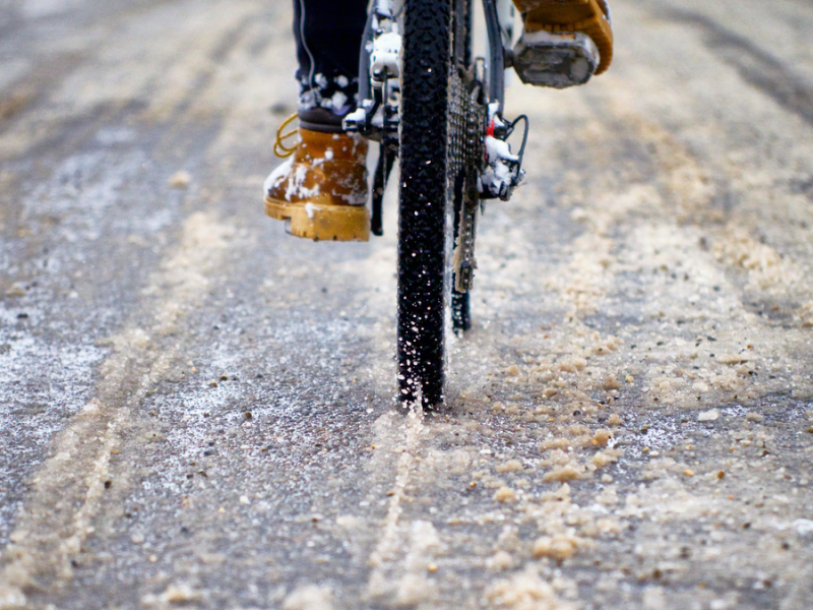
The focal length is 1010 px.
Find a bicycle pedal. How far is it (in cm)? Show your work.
Position in the image: (555, 59)
Edge pixels: (513, 58), (600, 59)
Size in pixels = √((600 − 513)² + (59 − 58)²) = 87 px
Physical size ≈ 10.1 cm
Depth = focal length × physical size / size in pixels = 1010 × 10.1 / 87 = 117.3 cm
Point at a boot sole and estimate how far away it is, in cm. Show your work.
Position in the image: (321, 220)
Edge pixels: (265, 210), (369, 228)
Size in pixels = √((369 − 265)² + (228 − 210)²) = 106 px
Physical size ≈ 13.0 cm
Depth = focal length × physical size / size in pixels = 1010 × 13.0 / 106 = 123.9 cm
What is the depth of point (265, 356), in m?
1.336
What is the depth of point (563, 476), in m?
1.046
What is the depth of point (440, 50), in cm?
103.6
